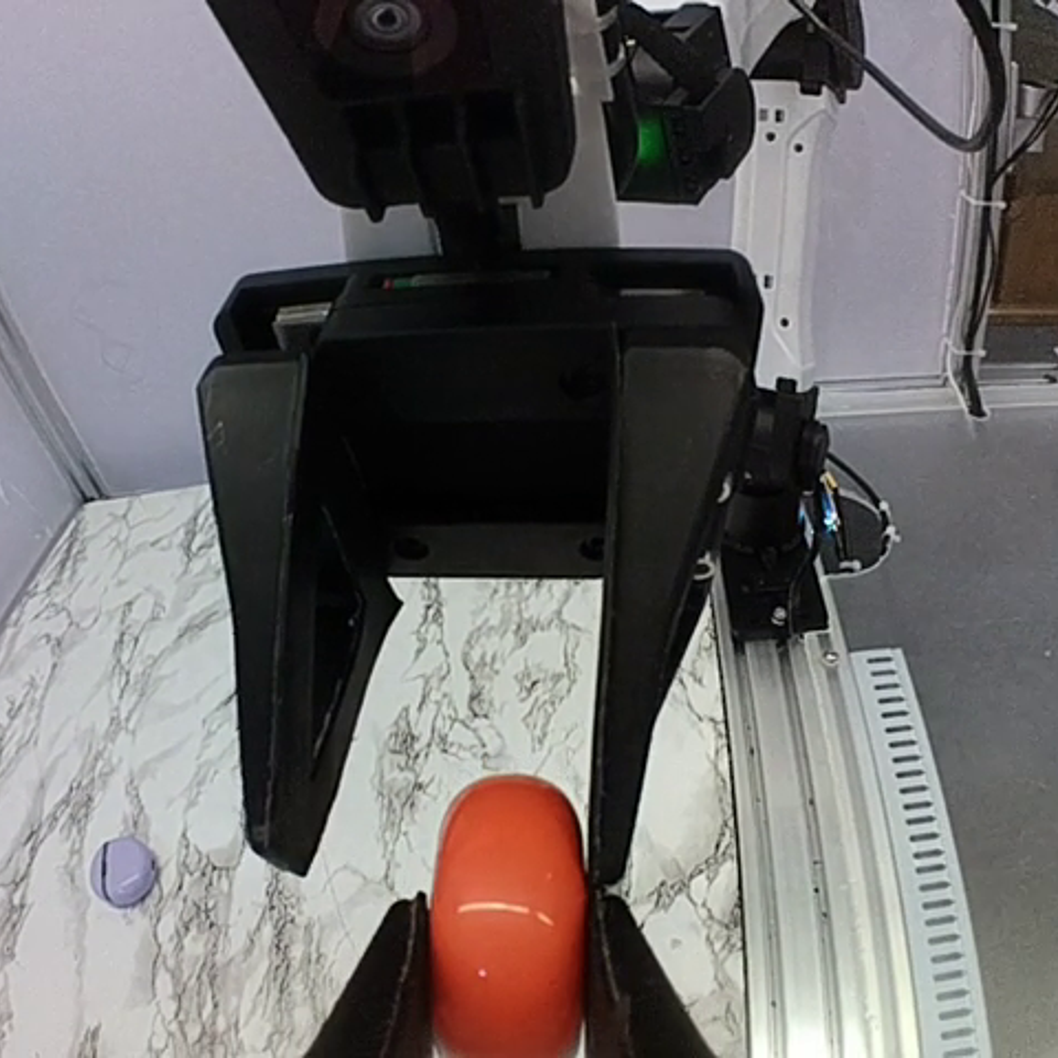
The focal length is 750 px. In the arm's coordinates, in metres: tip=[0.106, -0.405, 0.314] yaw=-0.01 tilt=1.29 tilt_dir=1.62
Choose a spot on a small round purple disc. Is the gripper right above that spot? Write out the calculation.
Small round purple disc: pixel (122, 869)
Spot straight below the gripper: (507, 931)
Offset right in the image: about -0.313 m
Offset up in the image: about 0.138 m
Image right, in the arm's axes = (cos(yaw), sin(yaw)) = (cos(-0.01), sin(-0.01)) = (1.000, -0.010)
Image up, in the arm's axes = (-sin(yaw), cos(yaw)) = (0.010, 1.000)
Move = offset right * image right + offset up * image up = -0.313 * (1.000, -0.010) + 0.138 * (0.010, 1.000) = (-0.312, 0.141) m
Target = tip + move = (0.106, -0.405) + (-0.312, 0.141) = (-0.206, -0.264) m
Length of the move = sqrt((-0.312)^2 + 0.141^2) = 0.342 m
Lined up (within 0.02 m)? 0.342 >= 0.02, so no
